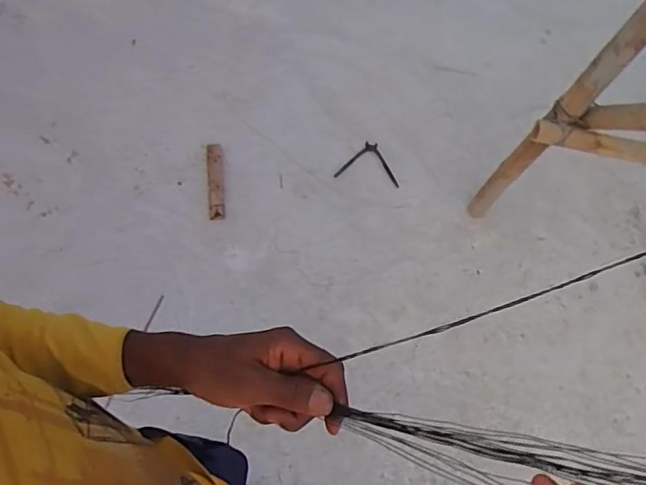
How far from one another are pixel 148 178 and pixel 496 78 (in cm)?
138.3

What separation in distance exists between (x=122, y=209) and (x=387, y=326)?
36.86 inches

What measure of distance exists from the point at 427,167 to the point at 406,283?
495mm

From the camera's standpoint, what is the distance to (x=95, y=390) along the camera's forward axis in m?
0.453

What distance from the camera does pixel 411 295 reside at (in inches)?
65.68

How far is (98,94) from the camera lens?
6.136ft

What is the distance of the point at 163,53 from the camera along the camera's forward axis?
77.11 inches

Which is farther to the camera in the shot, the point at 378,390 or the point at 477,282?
the point at 477,282

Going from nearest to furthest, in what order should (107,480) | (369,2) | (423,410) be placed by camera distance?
(107,480) < (423,410) < (369,2)

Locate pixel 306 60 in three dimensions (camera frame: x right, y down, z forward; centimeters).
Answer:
(-6.4, -69.5, 200.1)

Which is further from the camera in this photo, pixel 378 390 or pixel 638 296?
pixel 638 296

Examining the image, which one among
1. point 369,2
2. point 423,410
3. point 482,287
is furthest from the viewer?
point 369,2

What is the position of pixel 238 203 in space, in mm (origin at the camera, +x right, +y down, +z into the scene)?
(-286, -131, 1780)

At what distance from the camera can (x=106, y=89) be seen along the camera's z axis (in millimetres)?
1873

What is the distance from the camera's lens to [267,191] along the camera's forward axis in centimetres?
181.2

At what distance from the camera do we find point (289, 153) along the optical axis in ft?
6.187

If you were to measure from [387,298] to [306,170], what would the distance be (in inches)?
21.73

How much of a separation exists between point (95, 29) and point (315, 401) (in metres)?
2.015

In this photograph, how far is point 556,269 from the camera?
183.0 cm

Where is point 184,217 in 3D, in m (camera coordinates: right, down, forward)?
(-0.453, -0.081, 1.707)

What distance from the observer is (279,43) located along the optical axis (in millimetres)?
2003

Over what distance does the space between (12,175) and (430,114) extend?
148.4cm

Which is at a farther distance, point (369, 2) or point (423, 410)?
point (369, 2)
